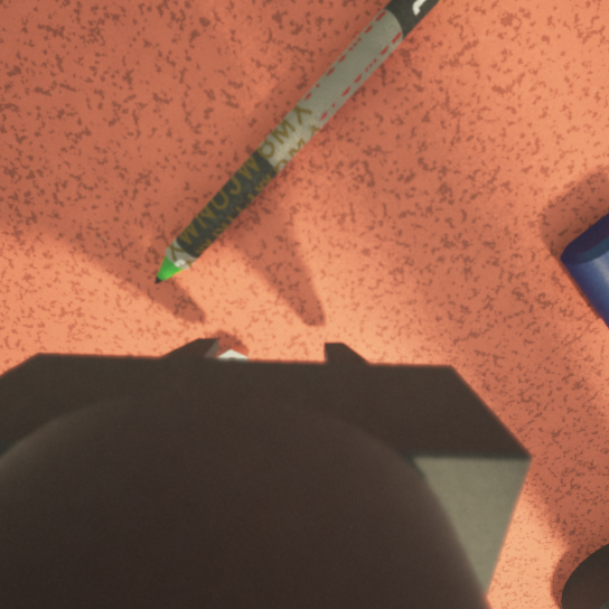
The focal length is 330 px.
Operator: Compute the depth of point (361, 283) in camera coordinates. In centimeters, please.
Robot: About 13.0cm from the camera.
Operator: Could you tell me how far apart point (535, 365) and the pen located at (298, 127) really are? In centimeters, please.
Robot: That's roughly 13.7cm.
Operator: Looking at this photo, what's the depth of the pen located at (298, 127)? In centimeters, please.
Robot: About 10.4cm from the camera.
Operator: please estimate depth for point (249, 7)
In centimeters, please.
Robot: I'd say 10.3cm.
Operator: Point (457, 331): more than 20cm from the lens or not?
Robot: No
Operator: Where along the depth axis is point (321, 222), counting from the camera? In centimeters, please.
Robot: 12.3cm, roughly.
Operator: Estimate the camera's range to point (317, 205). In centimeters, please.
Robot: I'd estimate 12.1cm.
